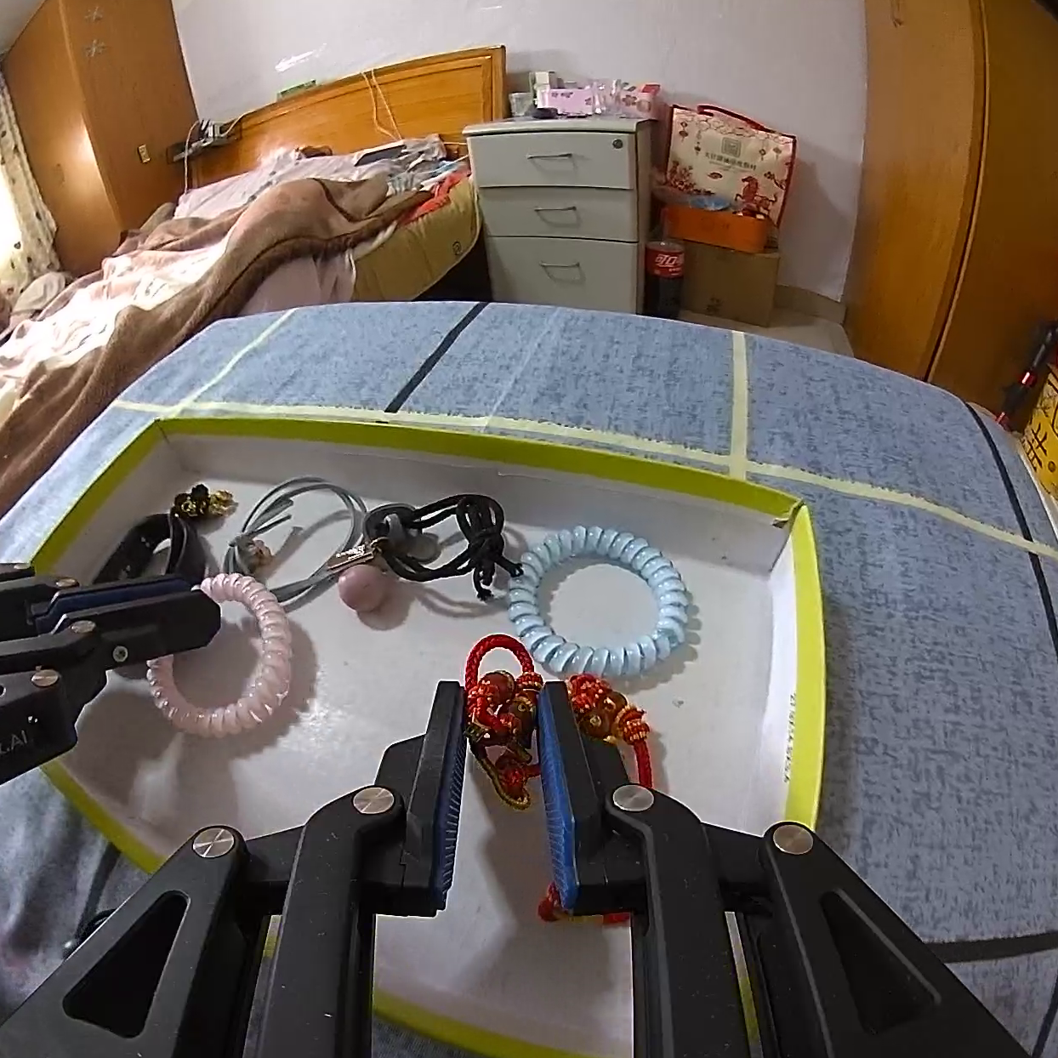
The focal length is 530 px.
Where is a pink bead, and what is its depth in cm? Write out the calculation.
Location: (365, 586)
Endpoints: (341, 573), (383, 601)
Size in pixels = √((383 − 341)² + (601 − 573)²) = 50 px
Physical size ≈ 1.6 cm
Distance from the camera = focal length × physical size ÷ size in pixels = 530 × 1.6 ÷ 50 = 17.0 cm
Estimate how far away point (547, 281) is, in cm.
117.7
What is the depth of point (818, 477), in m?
0.180
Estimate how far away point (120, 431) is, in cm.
27.7
